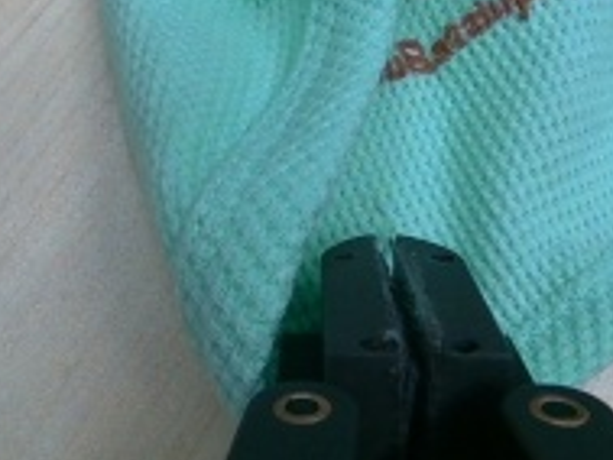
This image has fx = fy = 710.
the cloth located at column 543, row 108 depth (from camera) (centimetres): 10.6
depth at the surface at column 8, row 244 (centimetres): 11.2
camera-to-surface at column 131, row 215 distance (centimetres): 11.5
